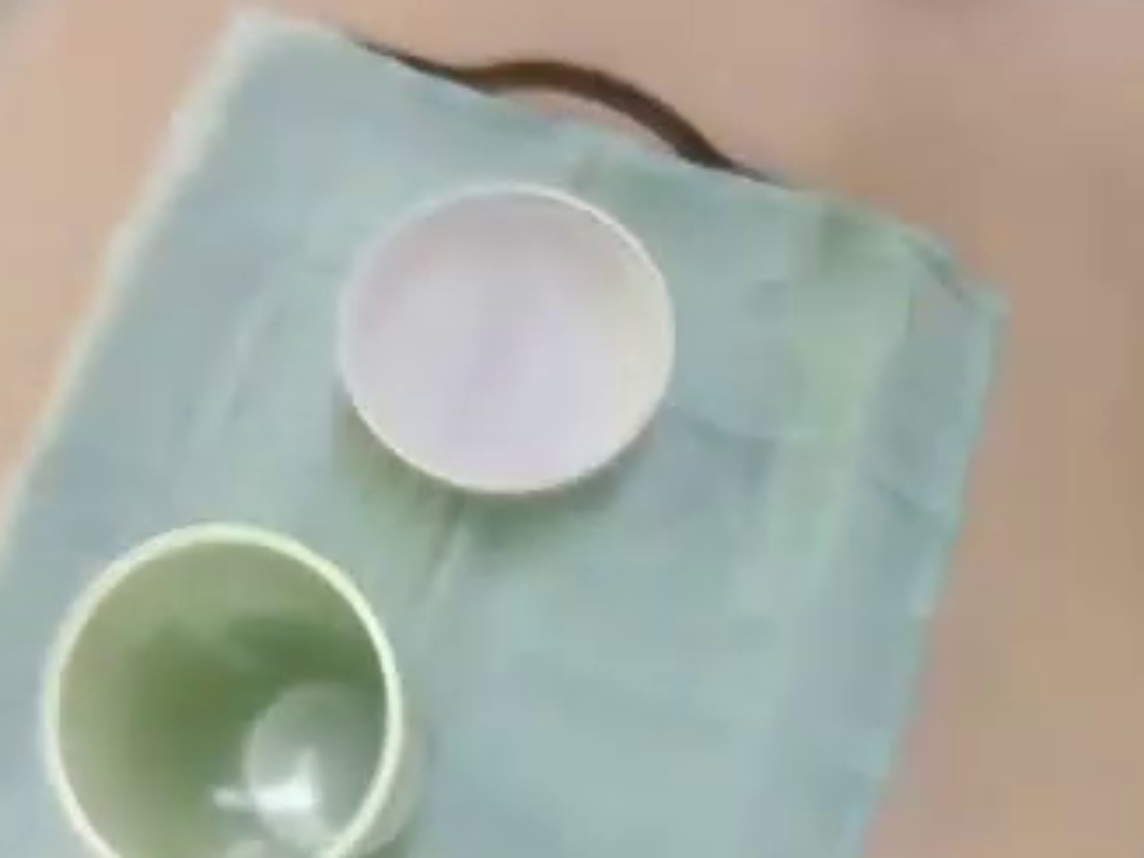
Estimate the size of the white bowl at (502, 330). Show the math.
Physical span ≈ 11.9 cm
Opposite edges: (341, 339), (673, 339)
Span in the image = 673 - 341 = 332 px
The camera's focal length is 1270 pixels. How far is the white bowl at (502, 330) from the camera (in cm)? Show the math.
Distance from the camera = focal length · physical span / span in the image = 1270 · 11.9 / 332 = 45.5 cm
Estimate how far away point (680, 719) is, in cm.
45.3
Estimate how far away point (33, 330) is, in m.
0.45
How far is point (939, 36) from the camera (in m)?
0.55
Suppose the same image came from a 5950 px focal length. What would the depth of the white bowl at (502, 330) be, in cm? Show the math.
Distance from the camera = focal length · physical span / span in the image = 5950 · 11.9 / 332 = 213.3 cm
